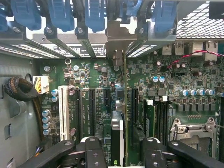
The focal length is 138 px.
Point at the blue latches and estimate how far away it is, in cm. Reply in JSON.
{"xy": [94, 13], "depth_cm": 7.9}
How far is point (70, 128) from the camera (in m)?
0.20
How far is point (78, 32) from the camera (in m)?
0.09
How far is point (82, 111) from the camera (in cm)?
20.3
